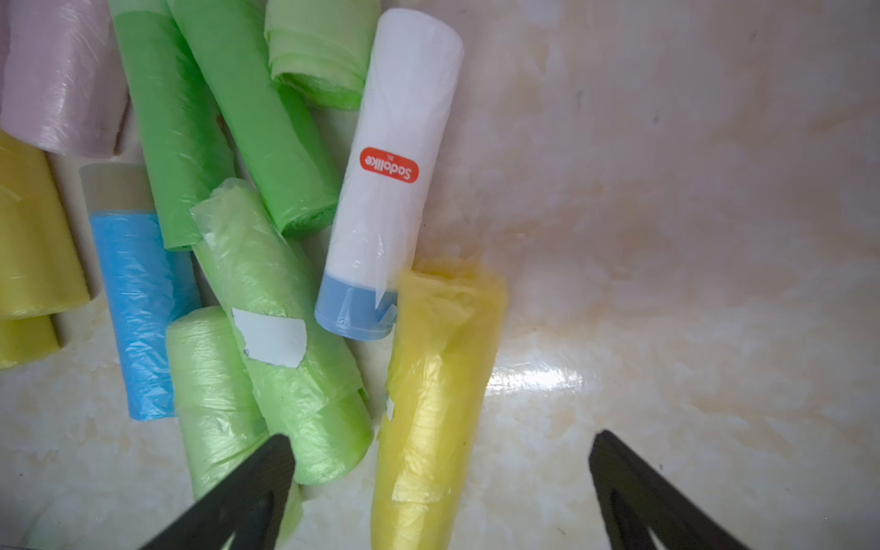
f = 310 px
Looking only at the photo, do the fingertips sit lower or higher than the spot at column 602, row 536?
higher
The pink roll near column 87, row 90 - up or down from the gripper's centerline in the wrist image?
up
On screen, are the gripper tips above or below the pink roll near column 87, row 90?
below
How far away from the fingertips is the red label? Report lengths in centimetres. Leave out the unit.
11.5
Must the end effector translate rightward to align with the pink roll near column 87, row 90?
no
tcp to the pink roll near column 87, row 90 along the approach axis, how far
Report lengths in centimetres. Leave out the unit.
14.7
